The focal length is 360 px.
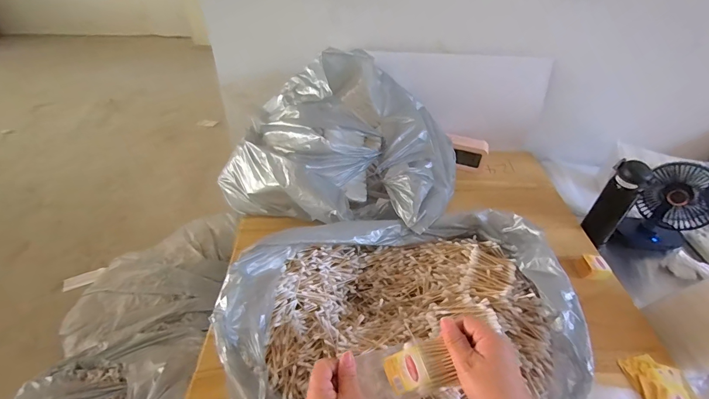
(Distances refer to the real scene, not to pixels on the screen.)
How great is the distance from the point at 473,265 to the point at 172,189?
68.89 inches

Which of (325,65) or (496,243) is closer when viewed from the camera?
(496,243)

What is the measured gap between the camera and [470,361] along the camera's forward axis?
1.245ft

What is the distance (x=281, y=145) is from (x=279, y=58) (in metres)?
0.296

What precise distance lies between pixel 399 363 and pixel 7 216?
183.1 centimetres

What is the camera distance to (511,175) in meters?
1.006

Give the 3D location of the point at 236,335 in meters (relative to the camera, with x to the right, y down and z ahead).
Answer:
(-0.149, 0.172, 0.453)

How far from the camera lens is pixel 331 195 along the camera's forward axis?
674 millimetres

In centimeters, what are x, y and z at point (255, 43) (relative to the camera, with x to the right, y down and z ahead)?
(-24.0, -37.9, 86.9)

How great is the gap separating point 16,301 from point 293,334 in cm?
123.6

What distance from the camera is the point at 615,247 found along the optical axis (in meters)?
0.869

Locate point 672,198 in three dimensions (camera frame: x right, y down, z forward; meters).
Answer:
(0.721, -0.002, 0.814)

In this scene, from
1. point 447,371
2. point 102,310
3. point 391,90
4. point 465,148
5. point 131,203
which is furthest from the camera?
point 131,203

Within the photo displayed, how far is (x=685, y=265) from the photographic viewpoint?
2.635ft

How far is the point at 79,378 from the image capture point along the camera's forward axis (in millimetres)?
809

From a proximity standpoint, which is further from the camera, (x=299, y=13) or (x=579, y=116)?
(x=579, y=116)

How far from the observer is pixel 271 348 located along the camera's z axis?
0.511 meters

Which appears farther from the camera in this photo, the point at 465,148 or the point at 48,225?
the point at 48,225

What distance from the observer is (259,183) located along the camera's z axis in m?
0.710

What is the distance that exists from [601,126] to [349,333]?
3.089 feet

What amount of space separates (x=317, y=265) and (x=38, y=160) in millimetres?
1841

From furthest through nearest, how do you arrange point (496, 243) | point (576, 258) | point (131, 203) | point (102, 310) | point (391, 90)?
point (131, 203)
point (102, 310)
point (391, 90)
point (576, 258)
point (496, 243)

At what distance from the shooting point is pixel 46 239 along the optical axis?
141.2 centimetres
